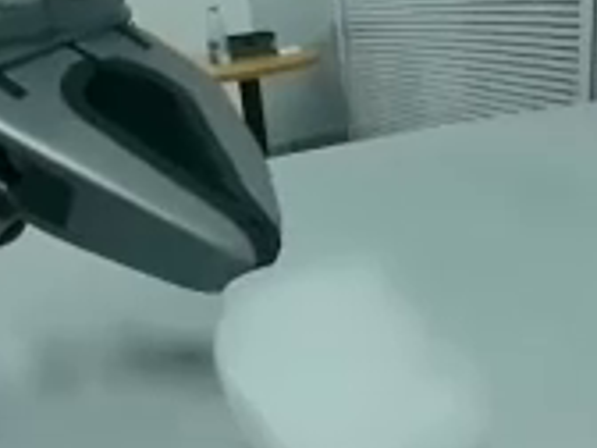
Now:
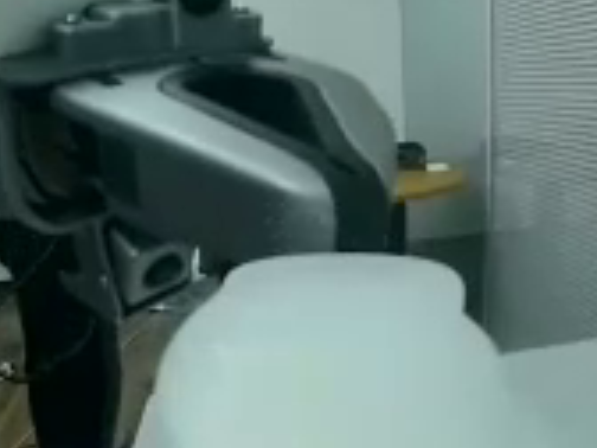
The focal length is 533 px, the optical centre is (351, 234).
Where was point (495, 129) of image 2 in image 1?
[345, 11]
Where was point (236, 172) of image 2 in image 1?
moved
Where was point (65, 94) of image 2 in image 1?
moved
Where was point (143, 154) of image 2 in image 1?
moved
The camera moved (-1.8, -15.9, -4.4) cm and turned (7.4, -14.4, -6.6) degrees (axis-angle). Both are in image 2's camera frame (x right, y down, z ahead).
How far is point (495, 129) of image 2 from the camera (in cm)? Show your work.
In image 1: (345, 11)
Lens distortion: too large to triangulate
Depth ≈ 197.4 cm
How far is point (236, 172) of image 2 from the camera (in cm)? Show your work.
In image 1: it moved, so can't triangulate
Depth ≈ 11.1 cm
